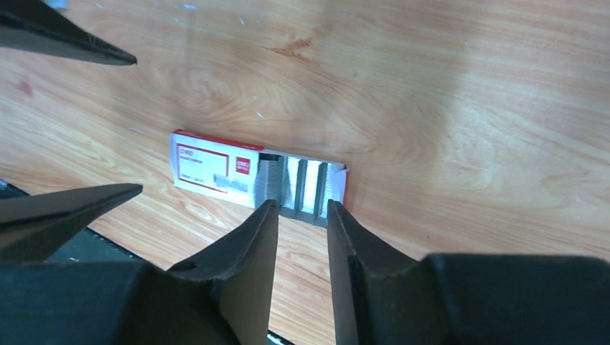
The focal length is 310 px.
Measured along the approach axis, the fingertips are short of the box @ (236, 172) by 4.2 centimeters.
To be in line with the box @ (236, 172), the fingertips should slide 3.6 centimeters left.
